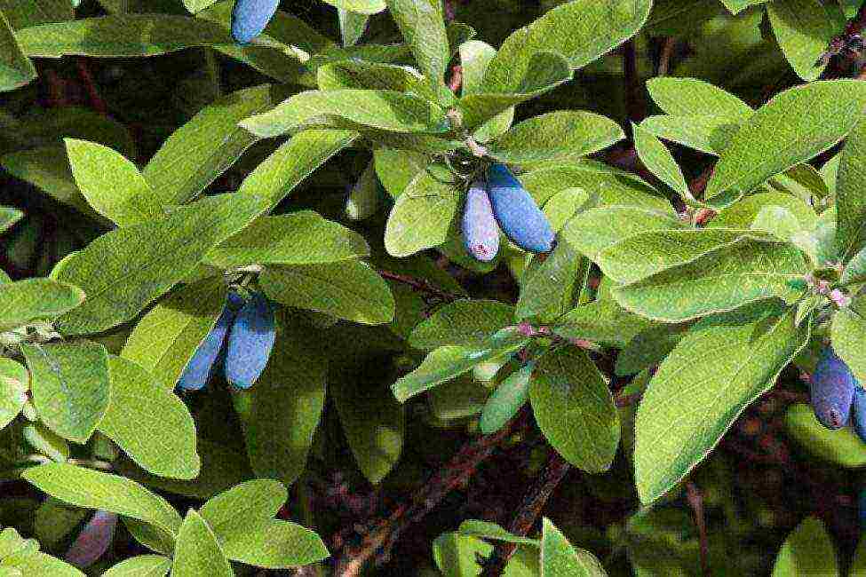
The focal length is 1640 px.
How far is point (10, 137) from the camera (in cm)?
44.3
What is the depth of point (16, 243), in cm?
47.4
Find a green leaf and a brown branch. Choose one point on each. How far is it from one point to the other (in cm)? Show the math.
Green leaf: at (121, 35), depth ≈ 35.9 cm
Brown branch: at (425, 499), depth ≈ 42.6 cm
Gap across the image ≈ 12.9 cm
Depth gap = 42.6 − 35.9 = 6.7 cm
Distance = √(gap across the image² + depth gap²) = √(12.9² + 6.7²) = 14.5 cm
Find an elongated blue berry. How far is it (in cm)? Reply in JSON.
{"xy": [250, 343], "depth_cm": 33.1}
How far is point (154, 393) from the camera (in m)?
0.307
